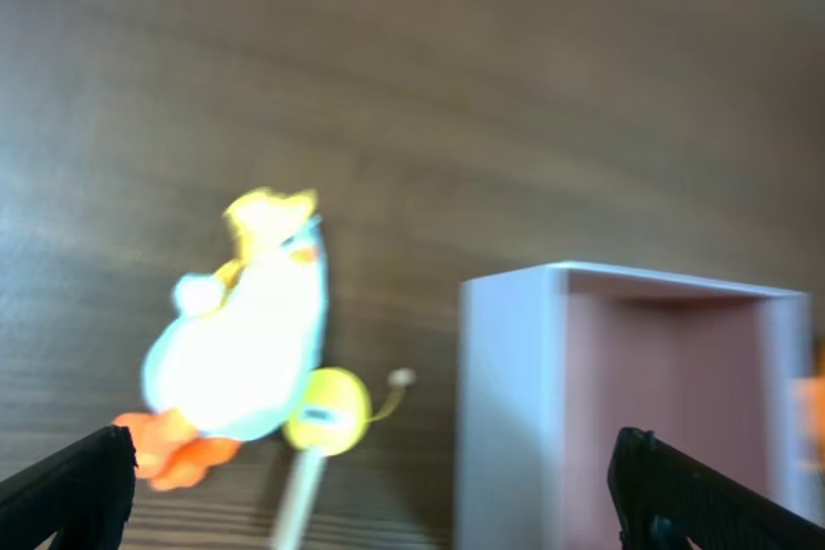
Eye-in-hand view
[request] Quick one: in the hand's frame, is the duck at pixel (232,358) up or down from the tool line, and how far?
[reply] 57mm down.
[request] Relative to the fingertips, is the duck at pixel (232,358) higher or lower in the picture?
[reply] Higher.
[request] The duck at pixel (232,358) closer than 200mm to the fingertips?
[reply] Yes.
